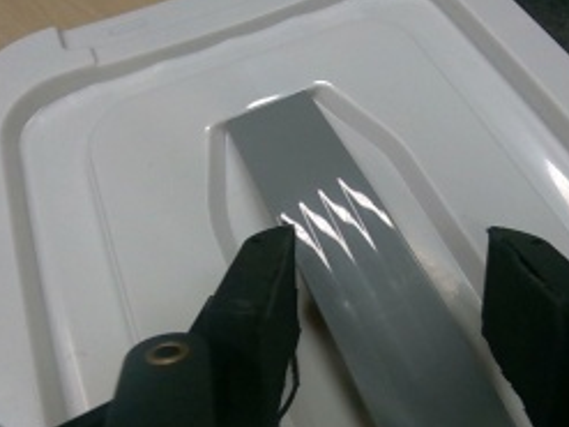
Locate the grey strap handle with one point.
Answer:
[369, 268]

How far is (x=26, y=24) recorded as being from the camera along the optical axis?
372 millimetres

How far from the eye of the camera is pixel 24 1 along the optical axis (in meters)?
0.384

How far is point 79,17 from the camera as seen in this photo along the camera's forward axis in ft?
1.217

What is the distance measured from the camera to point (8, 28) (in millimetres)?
372

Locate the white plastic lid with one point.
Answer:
(139, 188)
